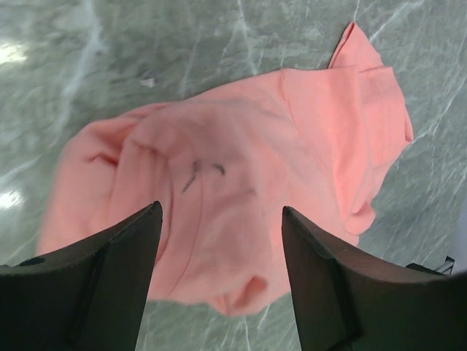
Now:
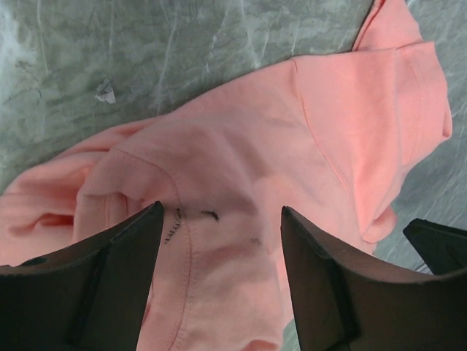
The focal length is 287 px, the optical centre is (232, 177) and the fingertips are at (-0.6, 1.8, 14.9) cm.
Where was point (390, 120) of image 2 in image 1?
[358, 120]
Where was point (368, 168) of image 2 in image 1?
[344, 160]
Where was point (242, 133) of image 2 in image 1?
[244, 117]
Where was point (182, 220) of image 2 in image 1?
[196, 173]
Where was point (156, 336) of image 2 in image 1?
[170, 267]
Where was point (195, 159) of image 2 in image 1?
[209, 128]
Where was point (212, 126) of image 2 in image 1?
[222, 109]
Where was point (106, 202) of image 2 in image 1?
[142, 153]
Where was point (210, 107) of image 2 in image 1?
[221, 97]
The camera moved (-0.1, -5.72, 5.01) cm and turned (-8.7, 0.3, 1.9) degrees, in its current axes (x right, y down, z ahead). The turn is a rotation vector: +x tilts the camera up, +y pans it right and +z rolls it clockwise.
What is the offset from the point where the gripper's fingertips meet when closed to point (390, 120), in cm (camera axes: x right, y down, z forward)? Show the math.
Match in image 1: (358, 120)
Lens distortion: small
Corrected for the turn = (358, 120) rotated by (8.7, -0.3, -1.9) degrees = (359, 69)
Disparity in y = 69 - 120 = -51 px
Pixels from centre = 69 - 177 = -108 px
Depth = (focal length * move down - pixels from centre * move ahead) / disparity = (287 * (-5.72) - (-108) * 5.01) / (-51) = (-1641.64 - (-541.08)) / (-51) = -1100.56 / (-51) = 21.6 cm
Right of the camera ≈ 12.1 cm
Down from the camera ≈ -4.3 cm
Offset = (right, down, depth) - fingertips = (12.1, -4.3, 21.6) - (-0.6, 1.8, 14.9) = (12.7, -6.1, 6.7) cm
Would the fingertips close on that exact spot? no
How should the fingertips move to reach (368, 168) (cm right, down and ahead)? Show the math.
Match in image 1: (344, 160)
Lens distortion: small
Corrected for the turn = (344, 160) rotated by (8.7, -0.3, -1.9) degrees = (343, 112)
Disparity in y = 112 - 168 = -56 px
Pixels from centre = 112 - 177 = -65 px
Depth = (focal length * move down - pixels from centre * move ahead) / disparity = (287 * (-5.72) - (-65) * 5.01) / (-56) = (-1641.64 - (-325.65)) / (-56) = -1315.99 / (-56) = 23.5 cm
Right of the camera = (x - centre x) * depth / focal length = (368 - 232) * 23.5 / 287 = 11.1 cm
Down from the camera = (y - centre y) * depth / focal length = (168 - 177) * 23.5 / 287 = -0.7 cm
Offset = (right, down, depth) - fingertips = (11.1, -0.7, 23.5) - (-0.6, 1.8, 14.9) = (11.7, -2.5, 8.6) cm
Would the fingertips close on that exact spot? no
